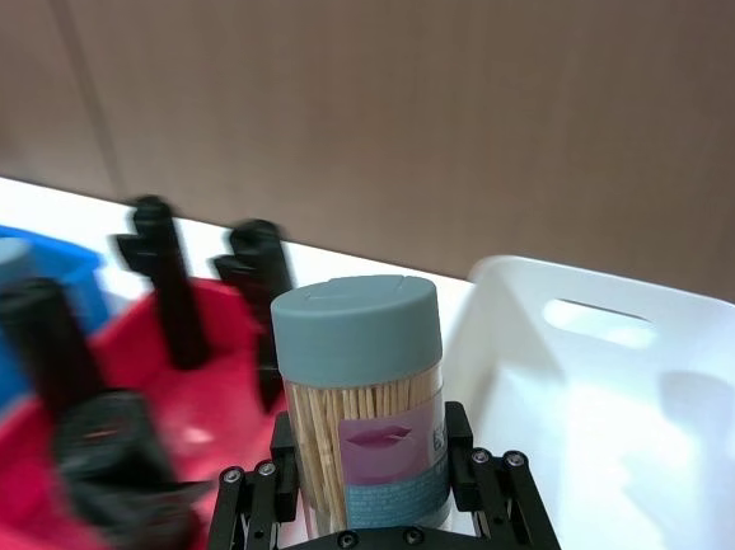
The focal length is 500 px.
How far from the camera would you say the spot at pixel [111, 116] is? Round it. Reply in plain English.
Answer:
Maybe 62 cm.
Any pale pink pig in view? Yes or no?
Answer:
no
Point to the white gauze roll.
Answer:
I don't see any white gauze roll in this image.
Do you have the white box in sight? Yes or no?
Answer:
yes
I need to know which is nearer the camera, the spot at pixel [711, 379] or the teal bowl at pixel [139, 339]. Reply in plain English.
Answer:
There isn't a teal bowl in this view.
